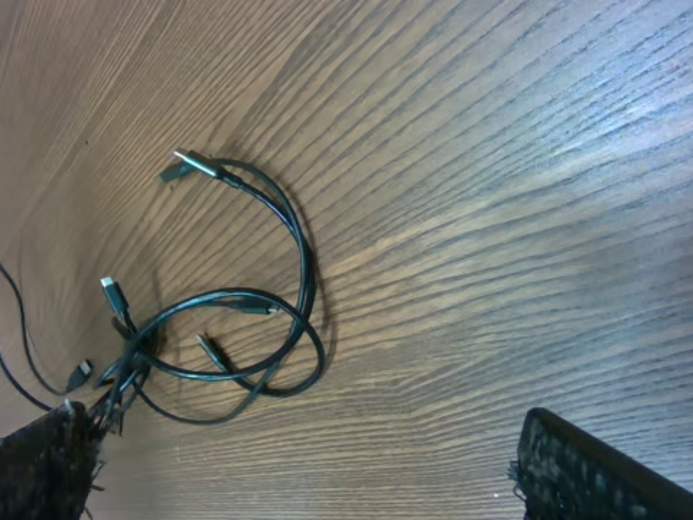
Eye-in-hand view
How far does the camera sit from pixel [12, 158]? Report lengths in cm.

Roughly 50.9 cm

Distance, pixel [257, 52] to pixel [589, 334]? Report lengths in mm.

Roughly 231 mm

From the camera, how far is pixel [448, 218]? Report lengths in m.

Roughly 0.228 m

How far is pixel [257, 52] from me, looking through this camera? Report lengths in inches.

Roughly 10.9 in

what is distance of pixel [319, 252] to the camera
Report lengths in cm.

Roughly 27.7 cm

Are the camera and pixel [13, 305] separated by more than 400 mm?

Yes

